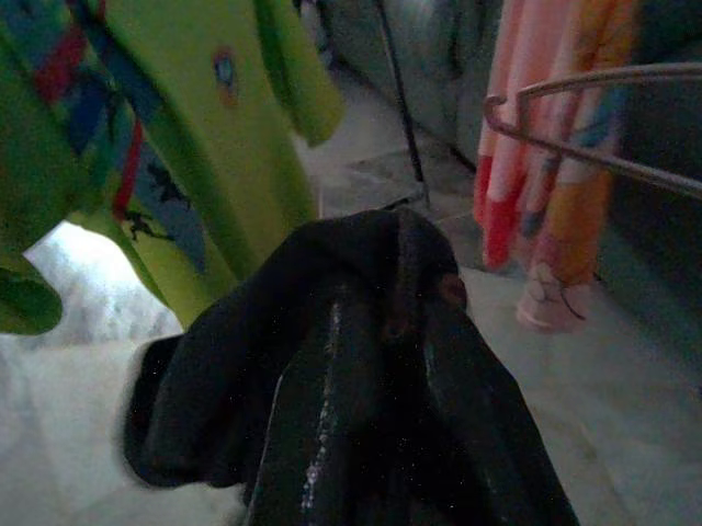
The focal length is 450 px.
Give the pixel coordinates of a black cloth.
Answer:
(275, 363)

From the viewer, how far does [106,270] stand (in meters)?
0.99

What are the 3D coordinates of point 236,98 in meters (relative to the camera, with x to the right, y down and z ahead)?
(-0.092, -0.127, 0.341)

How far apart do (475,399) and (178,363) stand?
6.7 cm

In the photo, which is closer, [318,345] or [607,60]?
[318,345]

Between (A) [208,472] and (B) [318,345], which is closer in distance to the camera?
(B) [318,345]

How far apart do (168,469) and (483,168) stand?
1.881ft

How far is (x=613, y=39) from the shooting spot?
374 millimetres

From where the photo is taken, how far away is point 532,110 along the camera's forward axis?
46.0 centimetres

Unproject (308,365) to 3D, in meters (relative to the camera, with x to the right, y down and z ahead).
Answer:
(-0.007, 0.016, 0.070)

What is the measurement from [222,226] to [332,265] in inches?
9.62

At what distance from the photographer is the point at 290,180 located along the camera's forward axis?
0.44m

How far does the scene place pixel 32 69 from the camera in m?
0.19

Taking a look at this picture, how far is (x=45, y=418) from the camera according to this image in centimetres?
78.3

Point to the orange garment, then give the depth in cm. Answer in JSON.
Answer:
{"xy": [554, 209], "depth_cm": 45.3}

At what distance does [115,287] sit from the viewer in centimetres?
95.4

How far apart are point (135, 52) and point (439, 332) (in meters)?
0.24

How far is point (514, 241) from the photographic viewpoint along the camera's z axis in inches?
21.99

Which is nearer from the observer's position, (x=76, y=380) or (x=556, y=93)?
(x=556, y=93)
